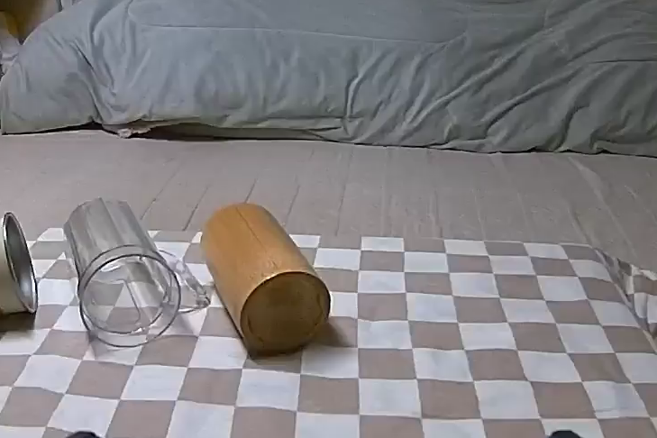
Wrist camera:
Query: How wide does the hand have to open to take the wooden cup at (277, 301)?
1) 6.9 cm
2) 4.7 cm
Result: 1
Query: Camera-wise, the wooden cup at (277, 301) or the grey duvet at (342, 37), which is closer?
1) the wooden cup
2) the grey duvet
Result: 1
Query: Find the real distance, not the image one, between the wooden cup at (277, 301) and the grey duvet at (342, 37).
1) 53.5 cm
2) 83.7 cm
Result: 2
